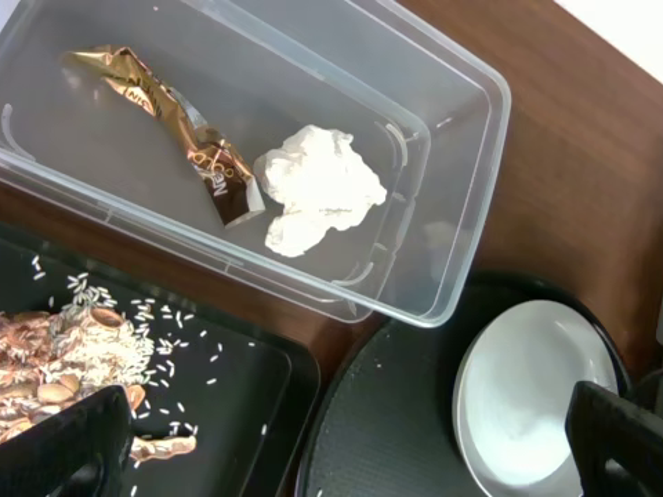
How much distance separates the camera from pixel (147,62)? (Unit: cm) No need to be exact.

33

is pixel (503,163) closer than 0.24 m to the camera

no

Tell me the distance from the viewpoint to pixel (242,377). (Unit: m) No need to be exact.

0.33

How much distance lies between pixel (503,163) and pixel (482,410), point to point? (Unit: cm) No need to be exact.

24

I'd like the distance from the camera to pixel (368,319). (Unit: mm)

369

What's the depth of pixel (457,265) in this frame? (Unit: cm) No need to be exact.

28

